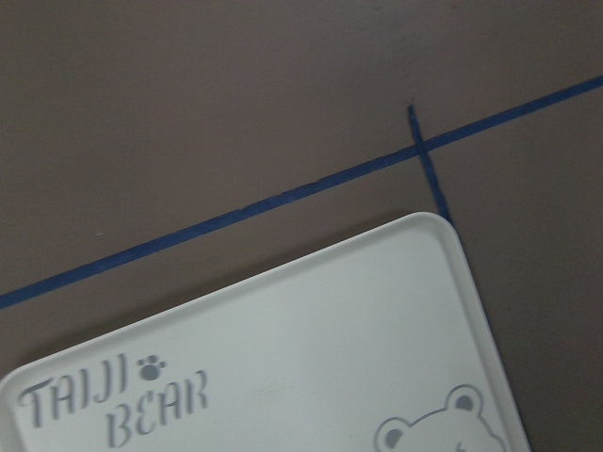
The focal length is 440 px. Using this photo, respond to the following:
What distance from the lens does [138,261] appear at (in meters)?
0.329

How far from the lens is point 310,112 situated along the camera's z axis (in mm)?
363

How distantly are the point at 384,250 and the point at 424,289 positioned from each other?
0.050 m

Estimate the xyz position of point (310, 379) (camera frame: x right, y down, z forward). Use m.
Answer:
(0.007, 0.122, 0.352)

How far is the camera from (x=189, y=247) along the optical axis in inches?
13.30

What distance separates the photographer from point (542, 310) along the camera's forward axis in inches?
15.89

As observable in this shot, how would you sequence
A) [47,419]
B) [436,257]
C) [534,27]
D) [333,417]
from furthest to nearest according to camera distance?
1. [534,27]
2. [436,257]
3. [333,417]
4. [47,419]

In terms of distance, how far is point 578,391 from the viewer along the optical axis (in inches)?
16.09

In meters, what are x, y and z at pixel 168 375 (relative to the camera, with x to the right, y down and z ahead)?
(-0.100, 0.110, 0.329)

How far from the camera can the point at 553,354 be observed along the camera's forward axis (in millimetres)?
405

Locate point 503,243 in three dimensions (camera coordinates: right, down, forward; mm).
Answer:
(183, 14, 398)

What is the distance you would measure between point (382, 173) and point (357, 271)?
8.7 centimetres

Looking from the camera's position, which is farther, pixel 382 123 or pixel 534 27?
pixel 534 27

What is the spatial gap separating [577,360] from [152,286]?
38.8 centimetres

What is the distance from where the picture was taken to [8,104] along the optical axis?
1.035 feet

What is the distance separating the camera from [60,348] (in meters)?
0.315

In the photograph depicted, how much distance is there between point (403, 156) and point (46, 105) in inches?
11.12

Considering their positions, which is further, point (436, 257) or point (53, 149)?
point (436, 257)

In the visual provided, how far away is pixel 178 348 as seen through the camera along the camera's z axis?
0.331 metres

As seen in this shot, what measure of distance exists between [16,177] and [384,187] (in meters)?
0.283

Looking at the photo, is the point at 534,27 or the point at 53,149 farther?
the point at 534,27

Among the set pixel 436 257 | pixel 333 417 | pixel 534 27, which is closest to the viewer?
pixel 333 417

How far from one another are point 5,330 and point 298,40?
1.027 feet
